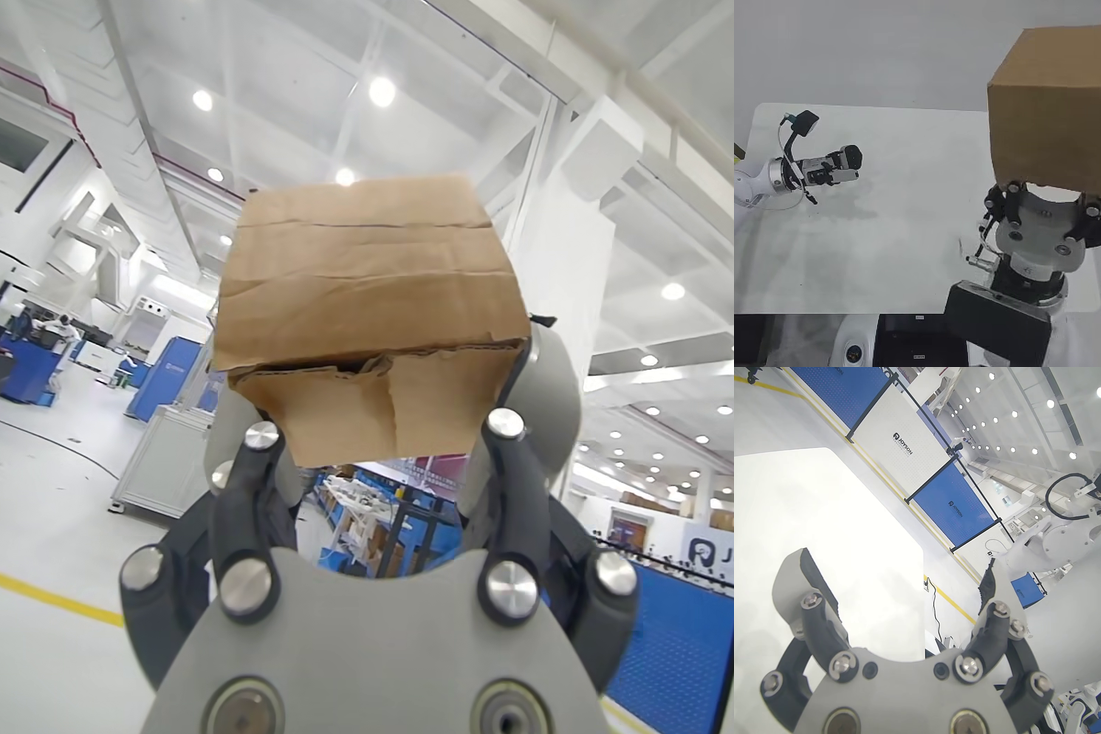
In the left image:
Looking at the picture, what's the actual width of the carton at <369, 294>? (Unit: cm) 8.3 centimetres.
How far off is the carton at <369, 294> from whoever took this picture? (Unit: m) 0.098 metres.
